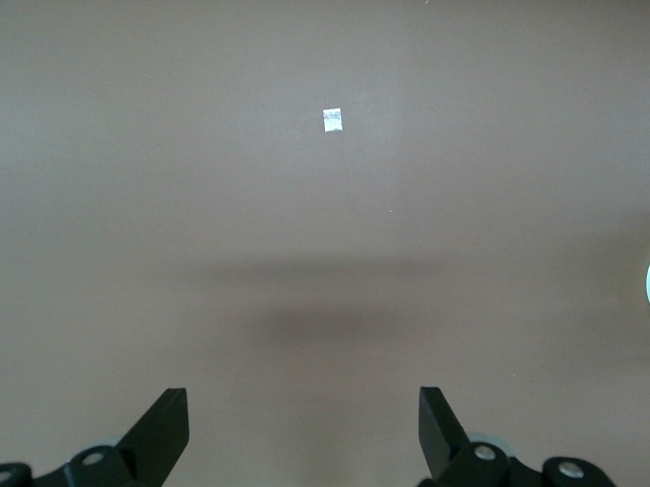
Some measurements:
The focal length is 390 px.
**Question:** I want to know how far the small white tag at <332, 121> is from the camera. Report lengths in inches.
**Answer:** 21.3 in

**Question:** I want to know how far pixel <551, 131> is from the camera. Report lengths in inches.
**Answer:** 21.3 in

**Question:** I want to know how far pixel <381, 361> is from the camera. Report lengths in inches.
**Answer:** 23.6 in

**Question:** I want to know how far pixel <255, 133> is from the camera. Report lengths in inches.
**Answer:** 21.5 in

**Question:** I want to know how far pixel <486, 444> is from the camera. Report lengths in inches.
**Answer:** 4.3 in

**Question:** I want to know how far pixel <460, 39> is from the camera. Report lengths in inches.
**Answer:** 20.5 in

